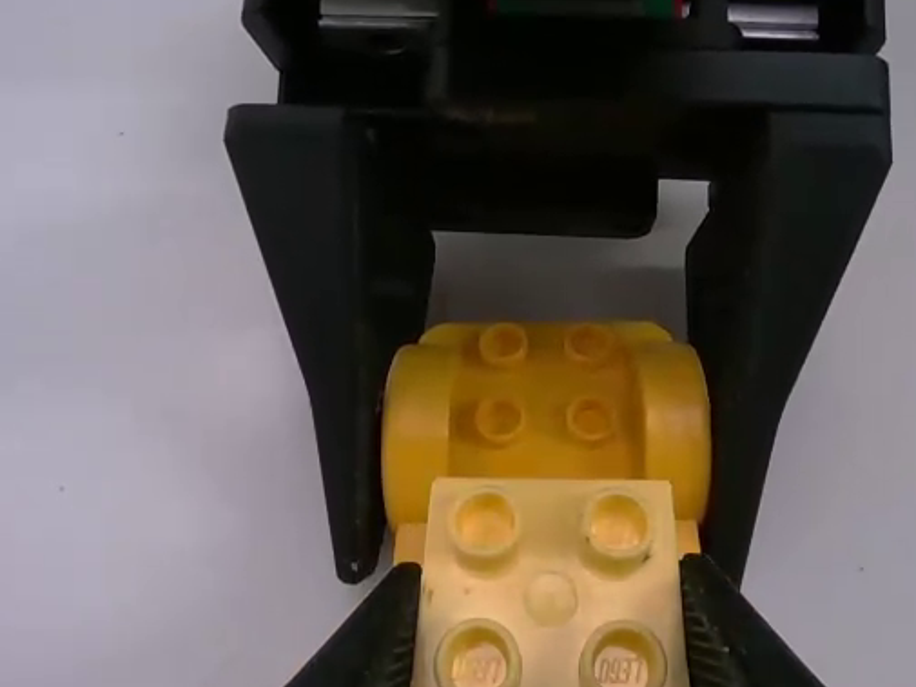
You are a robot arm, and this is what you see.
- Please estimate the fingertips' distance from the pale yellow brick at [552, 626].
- 7 mm away.
